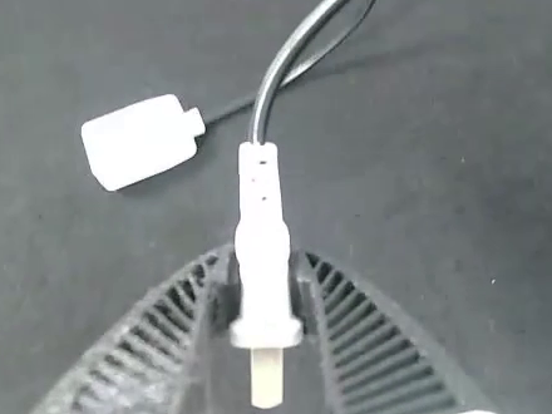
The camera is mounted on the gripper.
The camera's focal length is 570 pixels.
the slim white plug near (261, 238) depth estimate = 12.7 centimetres.
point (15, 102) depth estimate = 32.3 centimetres.
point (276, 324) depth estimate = 12.2 centimetres.
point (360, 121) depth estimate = 26.7 centimetres.
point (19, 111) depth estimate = 32.0 centimetres.
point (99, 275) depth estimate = 27.6 centimetres.
